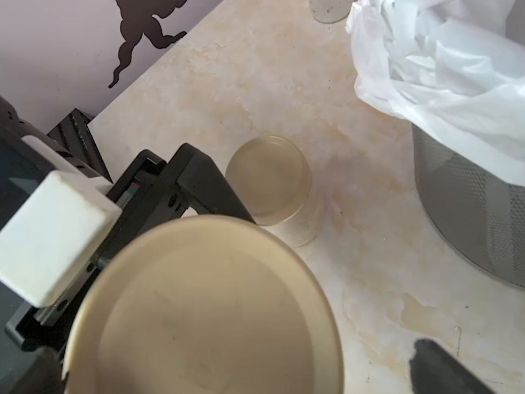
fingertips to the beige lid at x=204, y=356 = 1.7cm
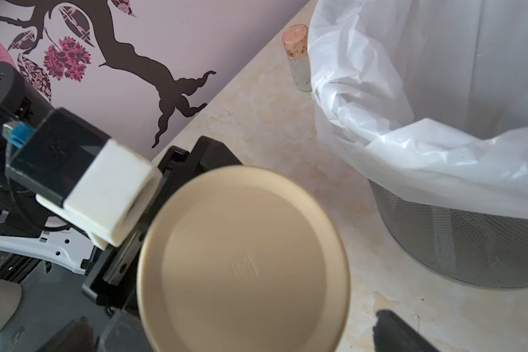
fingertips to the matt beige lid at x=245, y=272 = 1.9cm
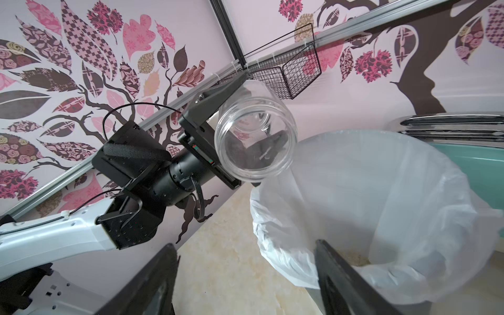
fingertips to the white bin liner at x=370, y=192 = 32.9cm
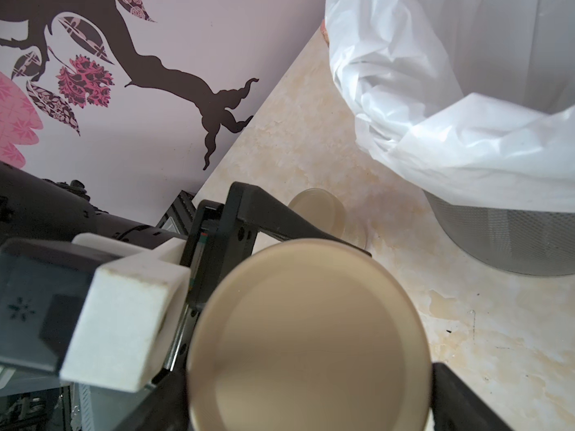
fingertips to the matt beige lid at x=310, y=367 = 0.9cm
